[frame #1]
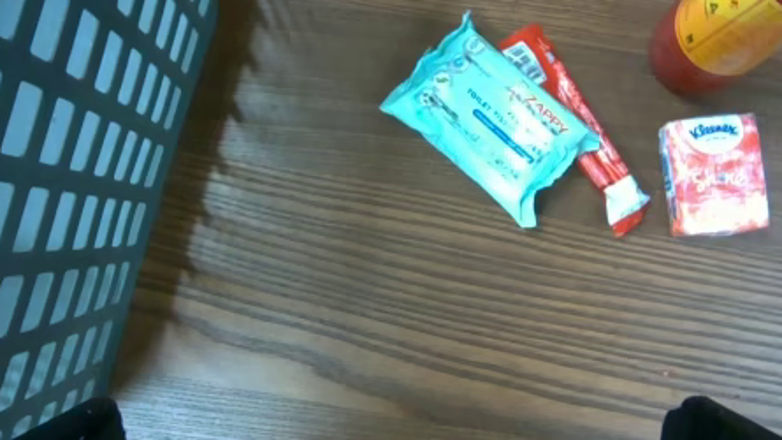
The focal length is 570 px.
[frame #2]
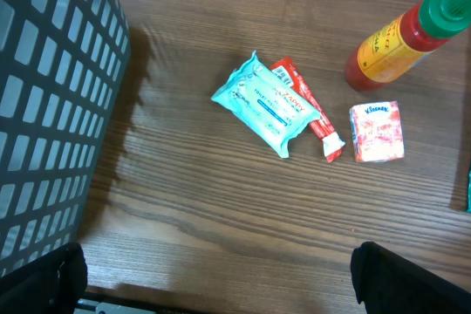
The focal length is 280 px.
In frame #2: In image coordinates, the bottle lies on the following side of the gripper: right.
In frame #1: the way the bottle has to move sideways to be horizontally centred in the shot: left.
